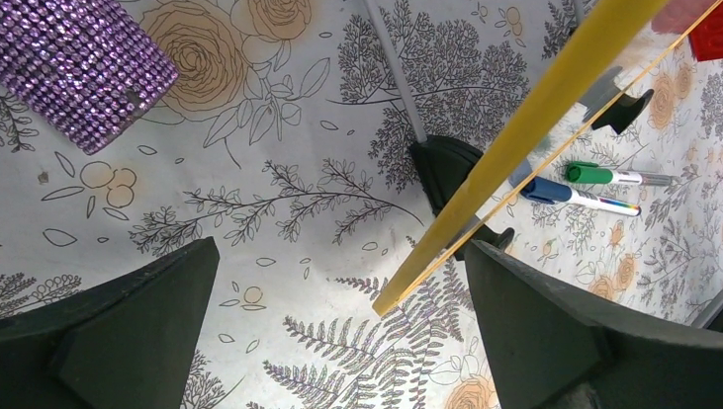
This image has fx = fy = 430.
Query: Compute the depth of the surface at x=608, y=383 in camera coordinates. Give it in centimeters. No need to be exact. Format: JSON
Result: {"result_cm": 7}
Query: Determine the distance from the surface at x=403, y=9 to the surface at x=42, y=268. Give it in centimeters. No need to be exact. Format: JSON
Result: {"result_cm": 18}
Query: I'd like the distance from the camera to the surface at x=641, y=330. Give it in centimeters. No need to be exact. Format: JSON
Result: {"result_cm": 7}
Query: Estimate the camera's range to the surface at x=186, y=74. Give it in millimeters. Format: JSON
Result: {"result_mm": 146}
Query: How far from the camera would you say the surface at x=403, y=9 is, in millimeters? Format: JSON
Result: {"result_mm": 195}
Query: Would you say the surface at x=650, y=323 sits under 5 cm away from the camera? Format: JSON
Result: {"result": false}
